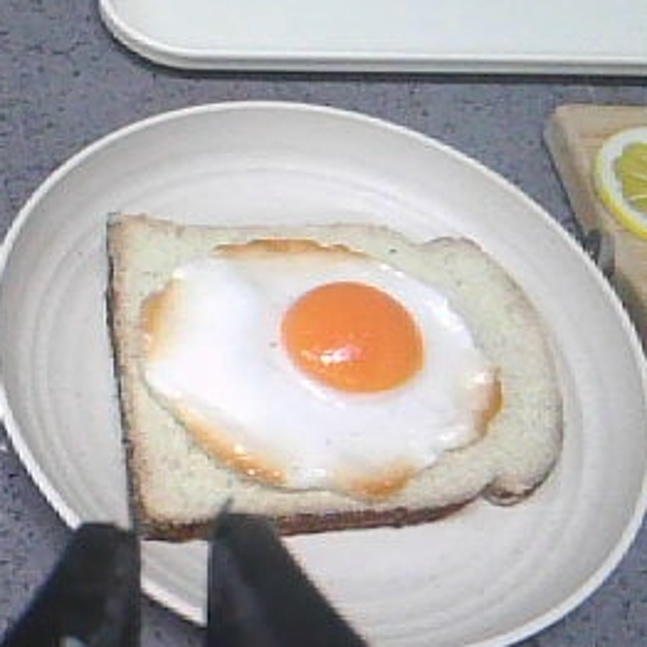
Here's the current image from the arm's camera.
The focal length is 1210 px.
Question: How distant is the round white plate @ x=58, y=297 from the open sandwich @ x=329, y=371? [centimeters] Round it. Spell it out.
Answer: Nine centimetres.

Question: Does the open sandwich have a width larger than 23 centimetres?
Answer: No.

